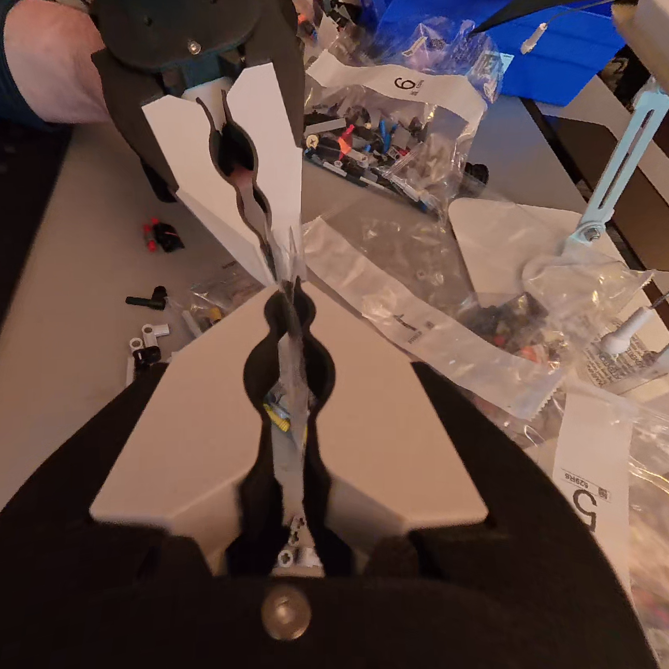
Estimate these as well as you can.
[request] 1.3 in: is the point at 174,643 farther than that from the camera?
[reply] Yes
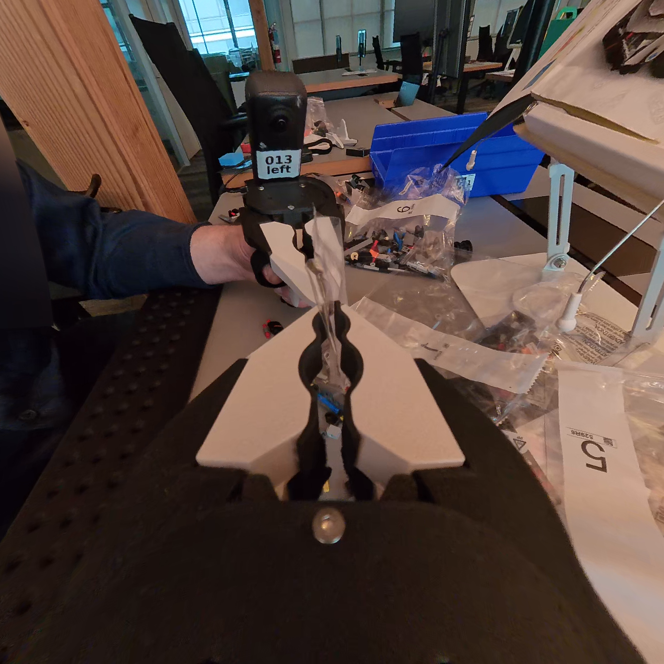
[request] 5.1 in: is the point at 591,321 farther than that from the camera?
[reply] Yes
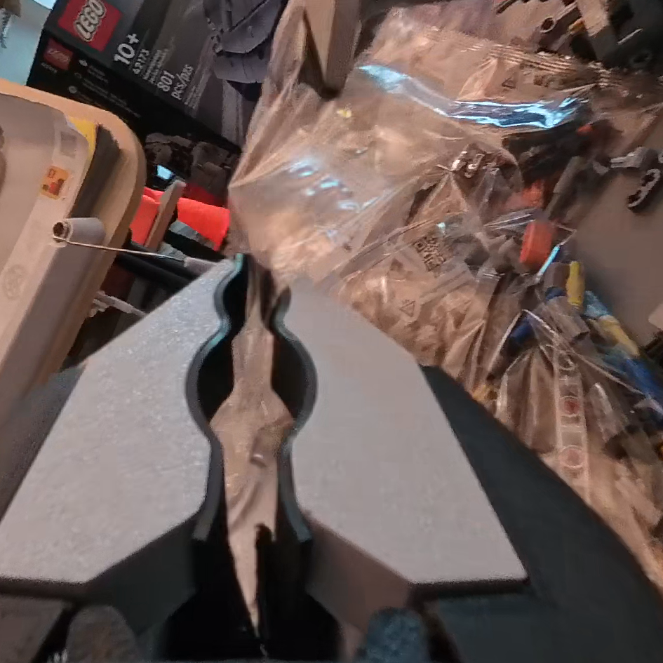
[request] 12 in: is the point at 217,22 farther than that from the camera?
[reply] Yes
